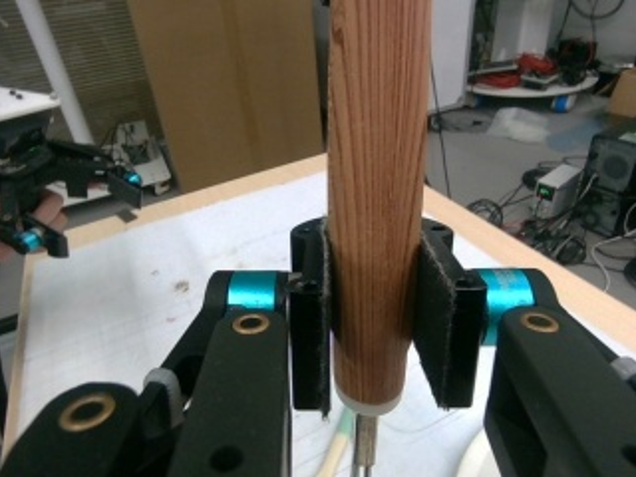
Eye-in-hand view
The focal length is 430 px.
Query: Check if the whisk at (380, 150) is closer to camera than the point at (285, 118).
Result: Yes.
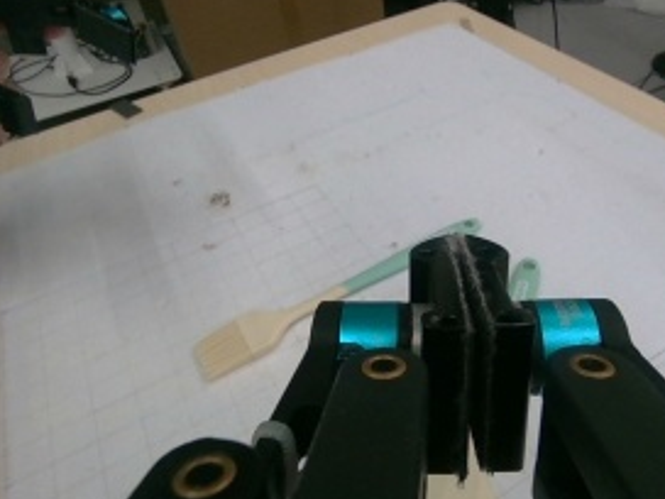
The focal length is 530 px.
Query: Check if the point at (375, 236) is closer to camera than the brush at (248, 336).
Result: No.
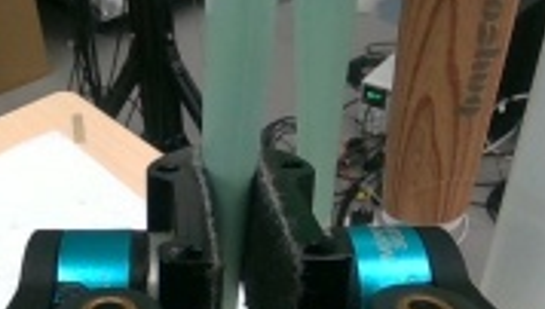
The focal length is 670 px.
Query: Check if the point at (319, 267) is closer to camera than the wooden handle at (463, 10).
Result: Yes.
